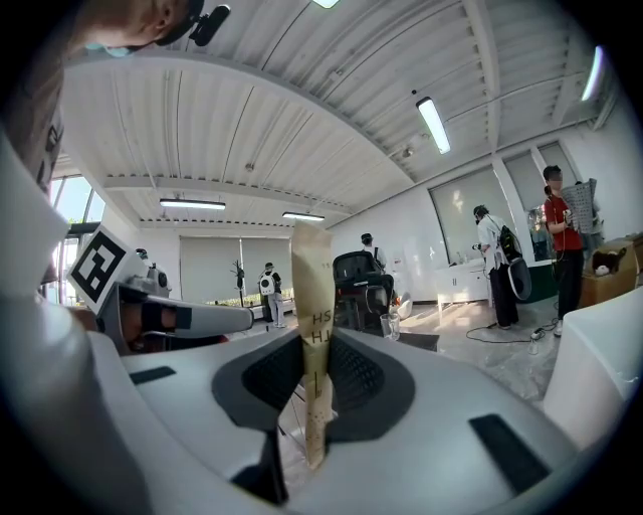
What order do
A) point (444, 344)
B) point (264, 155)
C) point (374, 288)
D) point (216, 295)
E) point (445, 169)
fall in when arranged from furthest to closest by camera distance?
point (216, 295) → point (445, 169) → point (264, 155) → point (444, 344) → point (374, 288)

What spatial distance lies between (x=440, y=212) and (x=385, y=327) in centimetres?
347.9

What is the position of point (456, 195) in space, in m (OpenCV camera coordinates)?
(2.888, -1.288, 2.467)

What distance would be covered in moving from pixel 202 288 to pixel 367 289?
4304 mm

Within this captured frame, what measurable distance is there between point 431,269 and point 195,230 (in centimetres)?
590.9

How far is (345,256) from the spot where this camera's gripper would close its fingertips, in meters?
0.903

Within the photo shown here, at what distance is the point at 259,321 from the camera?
3.741 metres

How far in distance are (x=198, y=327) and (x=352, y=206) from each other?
450.5 cm

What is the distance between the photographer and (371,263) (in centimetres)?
101.4

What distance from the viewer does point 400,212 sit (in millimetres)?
3394

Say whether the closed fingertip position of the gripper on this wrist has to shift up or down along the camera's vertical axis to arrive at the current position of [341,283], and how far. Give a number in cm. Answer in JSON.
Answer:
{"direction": "down", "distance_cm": 11.9}

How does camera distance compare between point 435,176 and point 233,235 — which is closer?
point 435,176

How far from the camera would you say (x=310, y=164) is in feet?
7.627

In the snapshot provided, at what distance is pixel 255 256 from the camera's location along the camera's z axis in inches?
169.64

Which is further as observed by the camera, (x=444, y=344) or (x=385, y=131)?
(x=385, y=131)

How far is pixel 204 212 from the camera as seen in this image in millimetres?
3071

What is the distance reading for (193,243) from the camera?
11.163 feet

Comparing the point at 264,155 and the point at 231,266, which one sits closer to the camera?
the point at 264,155

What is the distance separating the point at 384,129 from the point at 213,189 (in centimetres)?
284.5

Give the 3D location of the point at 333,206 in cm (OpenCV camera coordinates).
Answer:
(31.4, -130.4, 388.8)

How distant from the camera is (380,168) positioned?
2600 mm

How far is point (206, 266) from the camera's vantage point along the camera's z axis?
355.5 cm

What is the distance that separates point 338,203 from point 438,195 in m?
2.481

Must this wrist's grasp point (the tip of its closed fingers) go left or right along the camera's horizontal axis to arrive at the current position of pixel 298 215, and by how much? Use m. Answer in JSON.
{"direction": "left", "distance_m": 0.512}

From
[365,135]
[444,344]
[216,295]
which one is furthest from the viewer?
[216,295]

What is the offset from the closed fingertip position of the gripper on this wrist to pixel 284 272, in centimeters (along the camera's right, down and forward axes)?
(-113.1, 45.1, 454.5)

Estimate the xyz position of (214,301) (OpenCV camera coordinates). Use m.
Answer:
(-2.900, 1.231, 3.540)
